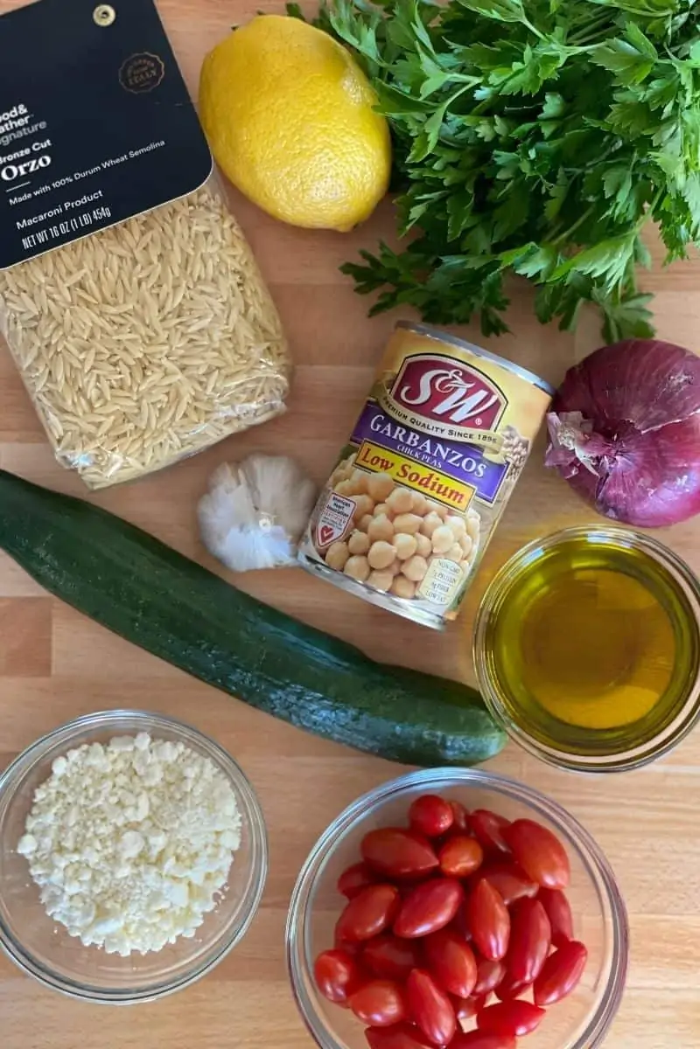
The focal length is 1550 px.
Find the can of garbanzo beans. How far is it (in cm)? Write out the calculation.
Position in the image: (425, 474)
Edge pixels: (368, 600), (479, 350)
Size in pixels = √((479 - 368)² + (600 - 350)²) = 274 px
Physical size ≈ 11.4 cm
Depth = focal length · physical size / size in pixels = 1550 · 11.4 / 274 = 64.5 cm
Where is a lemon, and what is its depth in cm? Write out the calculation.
Position in the image: (296, 124)
Edge pixels: (235, 31), (361, 220)
Size in pixels = √((361 - 235)² + (220 - 31)²) = 227 px
Physical size ≈ 9.4 cm
Depth = focal length · physical size / size in pixels = 1550 · 9.4 / 227 = 64.2 cm
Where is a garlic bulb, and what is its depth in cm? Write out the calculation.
Position in the image: (256, 512)
Edge pixels: (220, 560), (294, 461)
Size in pixels = √((294 - 220)² + (560 - 461)²) = 124 px
Physical size ≈ 5.6 cm
Depth = focal length · physical size / size in pixels = 1550 · 5.6 / 124 = 70.0 cm
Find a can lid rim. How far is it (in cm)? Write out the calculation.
Position in the image: (478, 350)
Edge pixels: (398, 321), (556, 390)
Size in pixels = √((556 - 398)² + (390 - 321)²) = 172 px
Physical size ≈ 7.1 cm
Depth = focal length · physical size / size in pixels = 1550 · 7.1 / 172 = 64.0 cm
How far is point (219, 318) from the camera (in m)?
0.680
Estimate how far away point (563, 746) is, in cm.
66.7
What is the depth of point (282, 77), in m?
0.638
